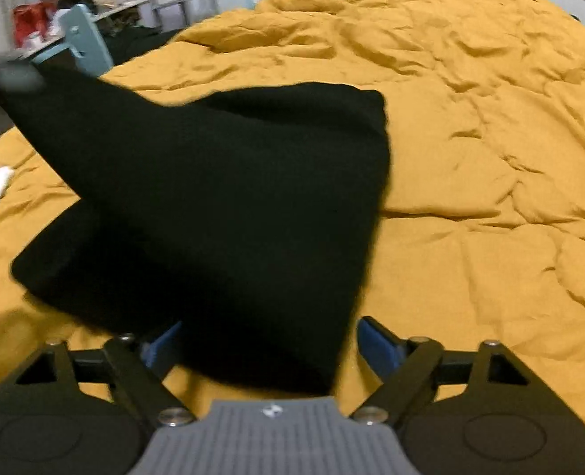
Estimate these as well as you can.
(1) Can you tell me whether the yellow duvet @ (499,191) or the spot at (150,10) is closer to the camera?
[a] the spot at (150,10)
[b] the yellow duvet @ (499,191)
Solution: b
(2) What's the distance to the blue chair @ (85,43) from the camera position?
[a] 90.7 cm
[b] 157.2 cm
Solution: a
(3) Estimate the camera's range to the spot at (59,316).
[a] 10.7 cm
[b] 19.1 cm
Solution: b
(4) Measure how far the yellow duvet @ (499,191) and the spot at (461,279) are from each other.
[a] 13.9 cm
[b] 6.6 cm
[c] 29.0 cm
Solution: a
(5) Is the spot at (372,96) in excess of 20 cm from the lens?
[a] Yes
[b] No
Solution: a
